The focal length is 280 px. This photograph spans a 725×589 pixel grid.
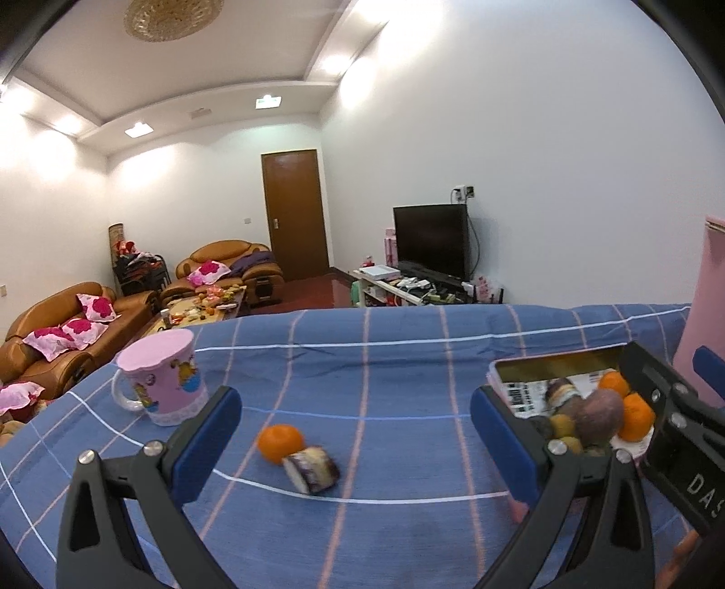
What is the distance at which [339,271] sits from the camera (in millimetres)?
4332

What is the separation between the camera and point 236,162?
353.5 centimetres

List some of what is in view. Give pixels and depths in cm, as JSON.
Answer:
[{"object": "orange", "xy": [280, 443], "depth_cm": 19.1}]

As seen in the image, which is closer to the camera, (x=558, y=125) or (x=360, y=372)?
(x=360, y=372)

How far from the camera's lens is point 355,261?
360.6 centimetres

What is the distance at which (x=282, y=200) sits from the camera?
3.96 m

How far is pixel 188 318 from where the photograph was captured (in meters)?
1.61

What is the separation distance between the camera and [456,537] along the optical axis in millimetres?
122

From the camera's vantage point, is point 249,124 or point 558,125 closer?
point 558,125

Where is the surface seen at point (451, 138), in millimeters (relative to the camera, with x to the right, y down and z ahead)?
(623, -1099, 1459)

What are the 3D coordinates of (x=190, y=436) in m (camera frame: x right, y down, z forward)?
(-0.051, 0.039, 0.069)

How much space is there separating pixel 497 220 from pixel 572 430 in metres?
1.45

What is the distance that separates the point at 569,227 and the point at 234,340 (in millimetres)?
1310

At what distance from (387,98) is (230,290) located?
86.23 inches

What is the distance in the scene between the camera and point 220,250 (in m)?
3.47

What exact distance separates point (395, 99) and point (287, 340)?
240.6cm

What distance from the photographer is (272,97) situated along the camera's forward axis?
2904 millimetres

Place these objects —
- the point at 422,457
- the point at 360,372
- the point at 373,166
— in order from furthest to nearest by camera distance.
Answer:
the point at 373,166, the point at 360,372, the point at 422,457
